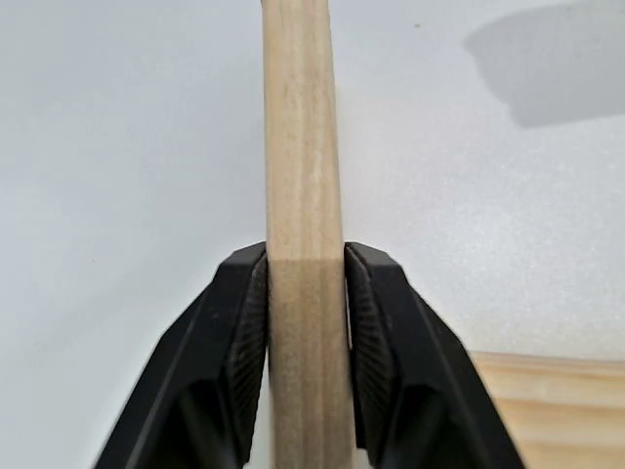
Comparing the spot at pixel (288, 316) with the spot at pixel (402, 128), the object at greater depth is the spot at pixel (402, 128).
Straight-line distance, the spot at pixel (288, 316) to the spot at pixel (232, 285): 1.8 centimetres.
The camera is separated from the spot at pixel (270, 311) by 7.9 centimetres.
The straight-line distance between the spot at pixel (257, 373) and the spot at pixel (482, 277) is 7.6 centimetres.
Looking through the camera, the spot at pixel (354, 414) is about 7.5 centimetres away.
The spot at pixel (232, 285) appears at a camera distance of 6.8 centimetres.
